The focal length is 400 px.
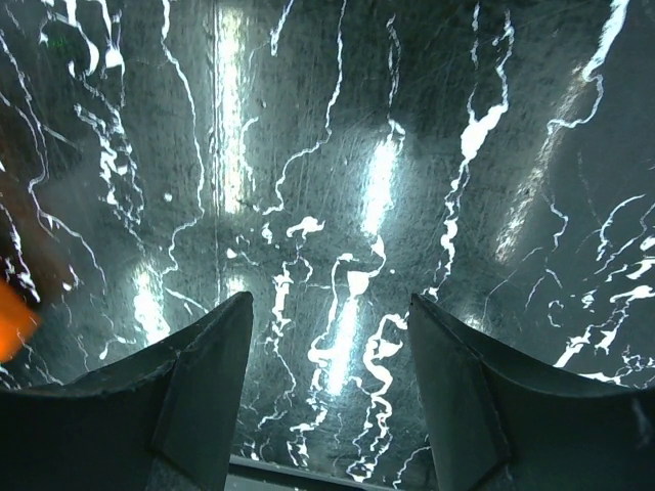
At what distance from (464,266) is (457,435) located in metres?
0.15

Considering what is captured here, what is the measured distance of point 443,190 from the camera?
20.4 cm

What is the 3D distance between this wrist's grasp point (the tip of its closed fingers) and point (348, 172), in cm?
8.2

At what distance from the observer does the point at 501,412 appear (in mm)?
67

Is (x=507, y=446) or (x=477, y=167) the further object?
(x=477, y=167)

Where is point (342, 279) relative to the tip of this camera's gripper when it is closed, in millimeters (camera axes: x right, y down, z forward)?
(8, -1, 98)

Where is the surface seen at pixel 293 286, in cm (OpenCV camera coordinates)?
(-2.4, 2.4, 25.6)

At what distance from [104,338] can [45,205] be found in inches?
4.76

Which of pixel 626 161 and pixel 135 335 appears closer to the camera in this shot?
pixel 626 161

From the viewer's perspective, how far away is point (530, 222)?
8.15 inches

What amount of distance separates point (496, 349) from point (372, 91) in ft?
0.43

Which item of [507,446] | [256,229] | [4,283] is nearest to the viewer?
[507,446]

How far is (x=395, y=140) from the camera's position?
0.19m

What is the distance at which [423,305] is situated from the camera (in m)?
0.13

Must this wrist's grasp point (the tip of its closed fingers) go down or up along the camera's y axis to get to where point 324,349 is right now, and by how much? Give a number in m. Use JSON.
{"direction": "down", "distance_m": 0.052}

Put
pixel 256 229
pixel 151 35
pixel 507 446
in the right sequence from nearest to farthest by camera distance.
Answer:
1. pixel 507 446
2. pixel 151 35
3. pixel 256 229

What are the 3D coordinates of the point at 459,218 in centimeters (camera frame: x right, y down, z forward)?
(6.7, -1.7, 21.2)

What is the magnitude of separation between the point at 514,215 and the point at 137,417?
195 mm

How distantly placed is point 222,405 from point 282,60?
0.474 ft

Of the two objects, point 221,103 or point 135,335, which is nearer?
point 221,103

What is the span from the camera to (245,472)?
419 millimetres

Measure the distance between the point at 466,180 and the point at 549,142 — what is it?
0.130 ft

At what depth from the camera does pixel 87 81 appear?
19.6cm

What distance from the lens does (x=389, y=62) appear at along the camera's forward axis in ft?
0.57

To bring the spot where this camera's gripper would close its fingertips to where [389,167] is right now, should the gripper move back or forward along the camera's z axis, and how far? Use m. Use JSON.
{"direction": "forward", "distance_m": 0.051}

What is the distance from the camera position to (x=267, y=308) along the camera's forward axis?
0.27 metres

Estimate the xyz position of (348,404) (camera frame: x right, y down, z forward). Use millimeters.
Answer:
(14, 125, 322)
